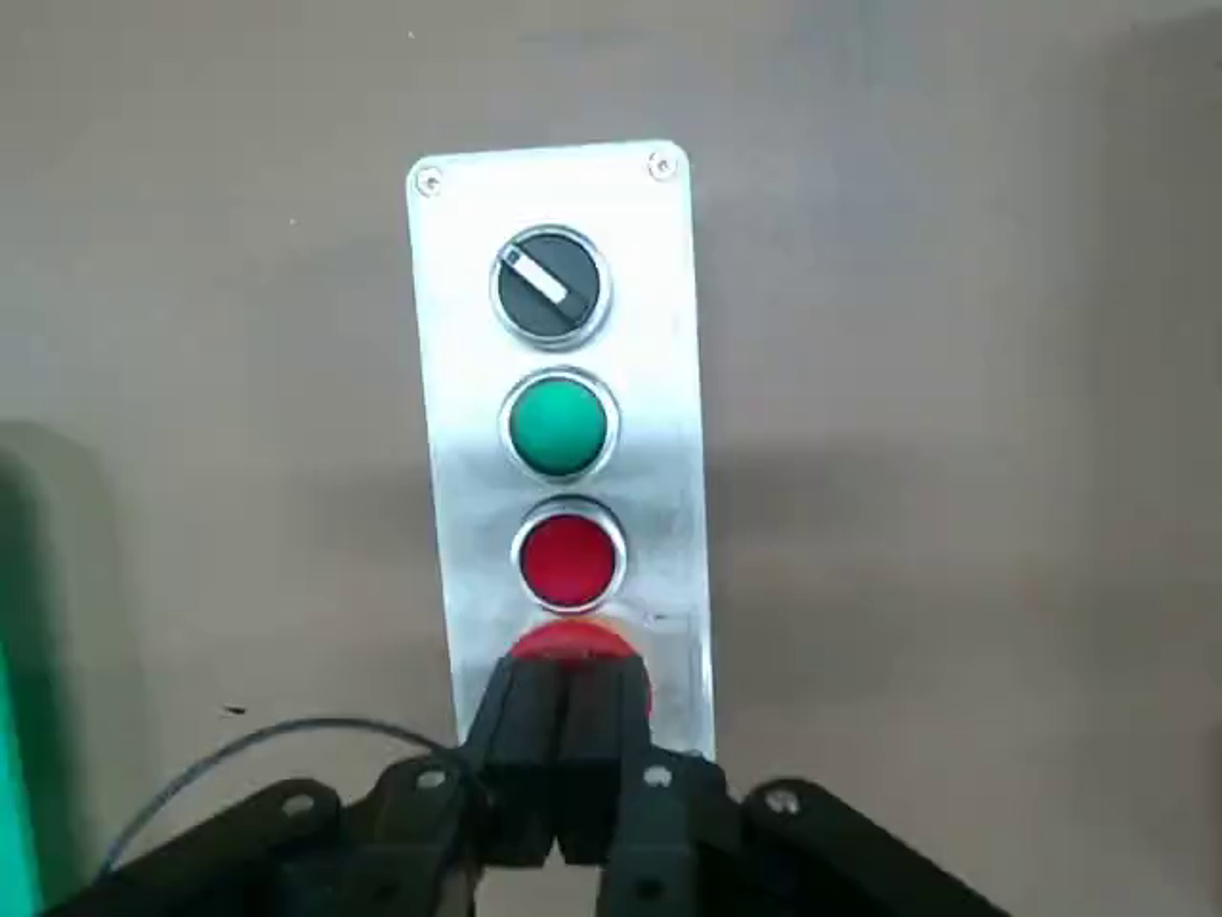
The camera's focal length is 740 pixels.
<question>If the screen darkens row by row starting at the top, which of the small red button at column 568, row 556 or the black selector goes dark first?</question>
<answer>The black selector</answer>
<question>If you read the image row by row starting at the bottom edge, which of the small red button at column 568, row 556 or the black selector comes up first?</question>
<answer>The small red button</answer>
